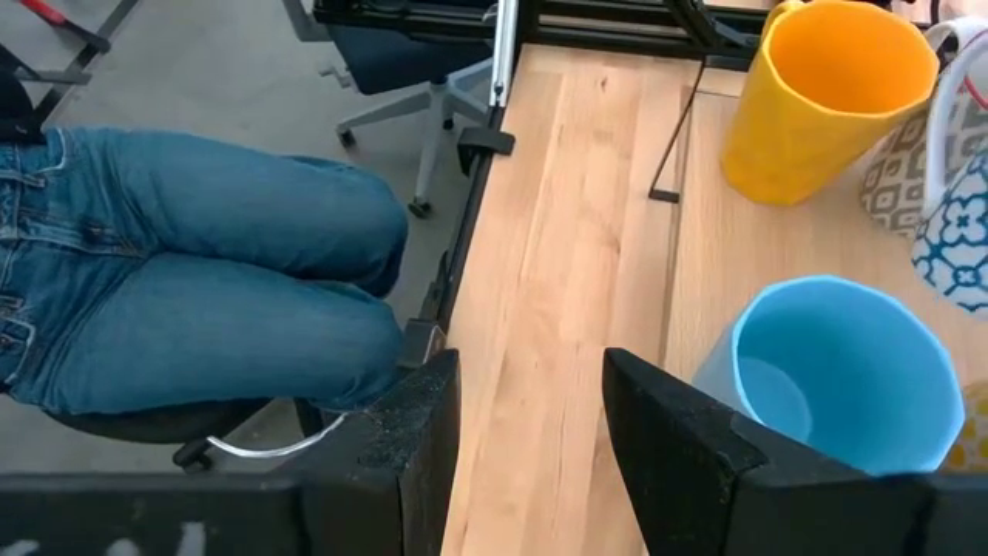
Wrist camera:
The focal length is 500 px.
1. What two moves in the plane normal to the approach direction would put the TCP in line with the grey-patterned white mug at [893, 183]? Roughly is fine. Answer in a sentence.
Move the gripper 23 cm right and 1 cm up.
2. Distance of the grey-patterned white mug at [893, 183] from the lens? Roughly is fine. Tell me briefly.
29 cm.
